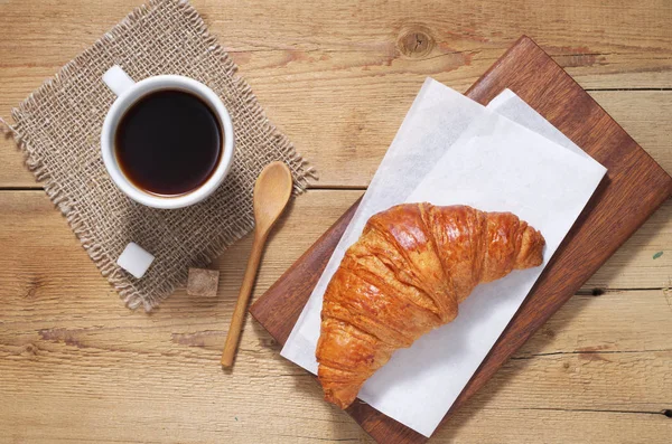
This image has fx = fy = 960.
[request] Does the gap between the lens and the black coffee located at x=168, y=142 exceed 20 centimetres? Return JSON.
[reply] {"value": true}
[request] Does the gap between the lens and the wooden spoon located at x=264, y=220 exceed 90 centimetres? Return JSON.
[reply] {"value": false}
[request] Does the gap between the lens and the white coffee cup located at x=129, y=100 exceed 40 centimetres? Return JSON.
[reply] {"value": true}
[request] Does the gap between the lens and the white parchment paper located at x=479, y=180 exceed 41 centimetres? Return JSON.
[reply] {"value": true}
